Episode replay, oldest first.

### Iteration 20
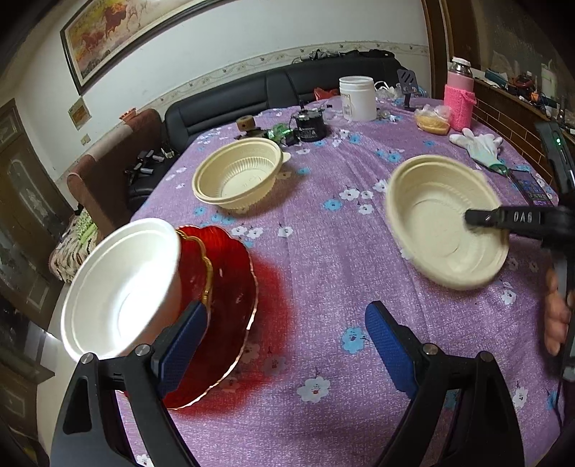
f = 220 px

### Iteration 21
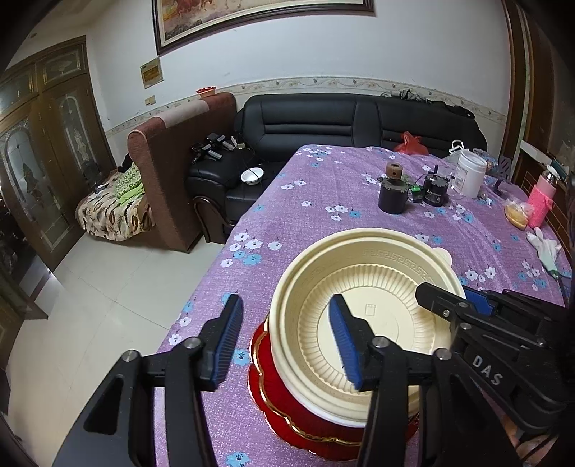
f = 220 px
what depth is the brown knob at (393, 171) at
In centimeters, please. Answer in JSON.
{"result_cm": 36.4}
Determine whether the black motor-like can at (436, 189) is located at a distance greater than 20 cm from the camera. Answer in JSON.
{"result": true}
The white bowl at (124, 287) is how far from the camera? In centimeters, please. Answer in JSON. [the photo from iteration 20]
{"result_cm": 19.0}
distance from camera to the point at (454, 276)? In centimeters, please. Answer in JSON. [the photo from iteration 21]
{"result_cm": 13.0}
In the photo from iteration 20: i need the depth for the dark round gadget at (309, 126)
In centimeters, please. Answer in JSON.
{"result_cm": 39.8}
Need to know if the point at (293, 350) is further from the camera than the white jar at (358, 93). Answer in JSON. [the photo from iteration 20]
{"result": false}
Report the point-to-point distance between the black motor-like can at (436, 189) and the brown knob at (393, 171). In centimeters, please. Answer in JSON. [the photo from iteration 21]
{"result_cm": 12.9}
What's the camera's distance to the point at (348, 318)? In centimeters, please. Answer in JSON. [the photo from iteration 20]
{"result_cm": 18.2}
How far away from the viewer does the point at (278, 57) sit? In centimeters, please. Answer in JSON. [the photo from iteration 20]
{"result_cm": 119.8}
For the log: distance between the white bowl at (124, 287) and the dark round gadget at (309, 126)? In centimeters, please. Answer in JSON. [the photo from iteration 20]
{"result_cm": 41.5}
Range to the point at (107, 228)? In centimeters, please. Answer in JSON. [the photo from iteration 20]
{"result_cm": 104.1}
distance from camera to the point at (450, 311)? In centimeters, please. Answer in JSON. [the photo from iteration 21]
{"result_cm": 10.3}
